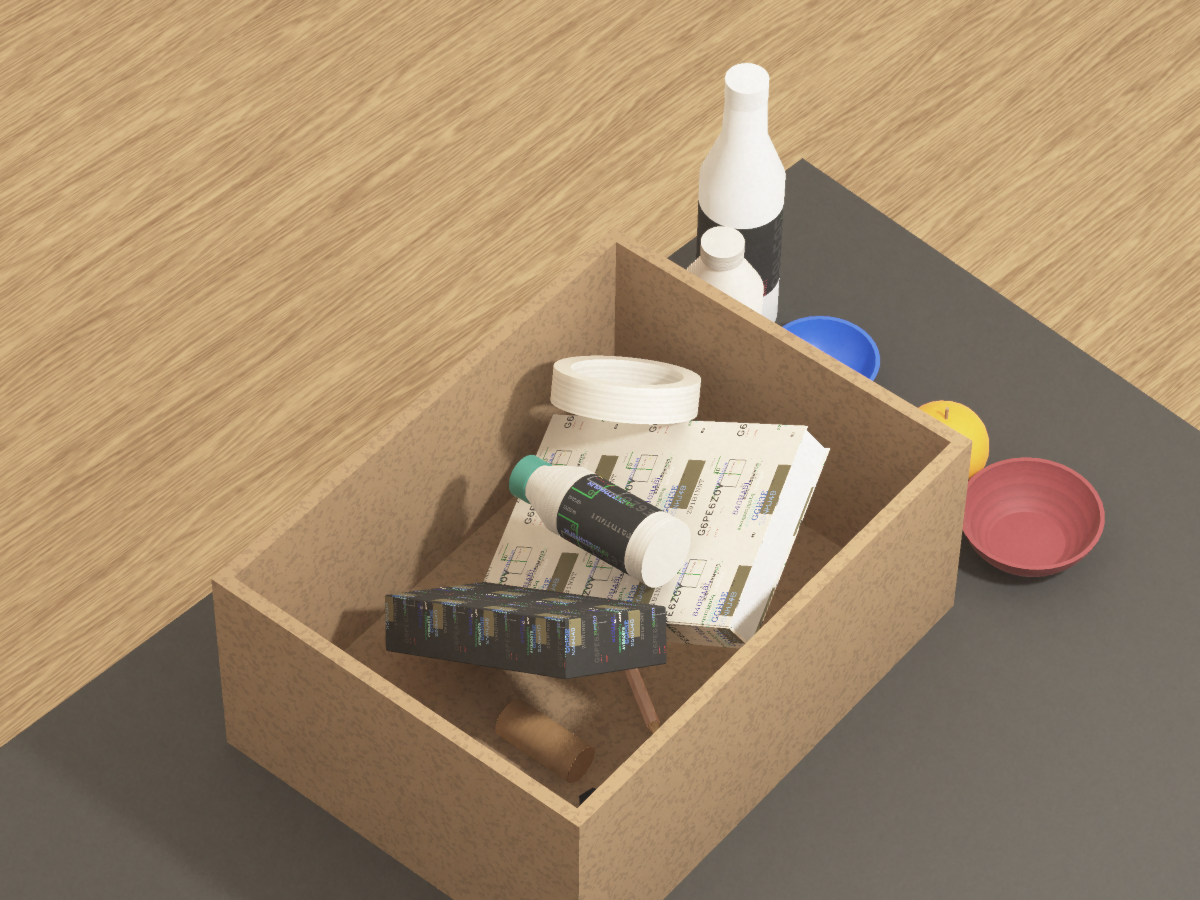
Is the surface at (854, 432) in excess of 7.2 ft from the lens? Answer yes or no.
yes
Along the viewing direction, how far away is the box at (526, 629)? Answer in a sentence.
The box at (526, 629) appears at a camera distance of 8.7 ft.
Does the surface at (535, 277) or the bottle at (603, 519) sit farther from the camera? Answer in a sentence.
Comparing how far the surface at (535, 277) and the bottle at (603, 519) are from the camera, the farther is the surface at (535, 277).
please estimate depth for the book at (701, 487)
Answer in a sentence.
The estimated depth of the book at (701, 487) from the camera is 9.0 ft.
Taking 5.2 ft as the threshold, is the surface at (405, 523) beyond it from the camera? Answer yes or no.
yes
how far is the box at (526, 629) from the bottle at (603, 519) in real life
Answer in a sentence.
The distance from the bottle at (603, 519) to the box at (526, 629) is 0.3 ft.
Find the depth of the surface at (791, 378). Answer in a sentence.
The camera's distance to the surface at (791, 378) comes out to 9.1 ft.
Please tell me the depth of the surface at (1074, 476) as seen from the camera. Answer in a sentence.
Looking through the camera, the surface at (1074, 476) is about 9.4 ft away.
